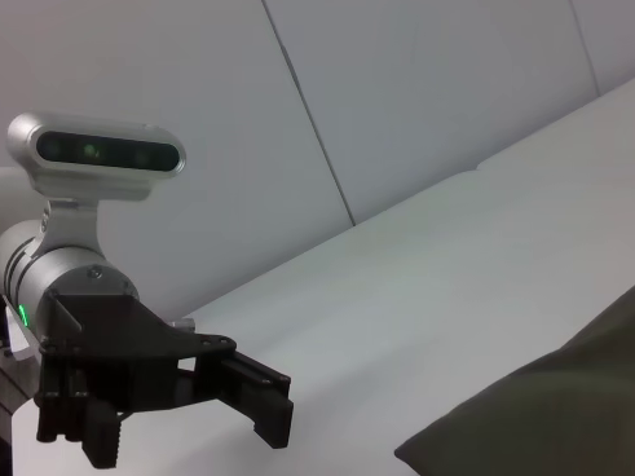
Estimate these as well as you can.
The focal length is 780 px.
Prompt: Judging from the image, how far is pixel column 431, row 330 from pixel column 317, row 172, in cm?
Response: 38.9 centimetres.

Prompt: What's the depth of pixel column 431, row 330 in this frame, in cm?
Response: 61.3 centimetres.

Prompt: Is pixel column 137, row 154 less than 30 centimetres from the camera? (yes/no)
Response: No.

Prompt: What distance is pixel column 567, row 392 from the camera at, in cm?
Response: 44.6 centimetres.

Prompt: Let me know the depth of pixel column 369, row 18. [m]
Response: 0.948 metres.

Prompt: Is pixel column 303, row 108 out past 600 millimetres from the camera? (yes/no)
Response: Yes.

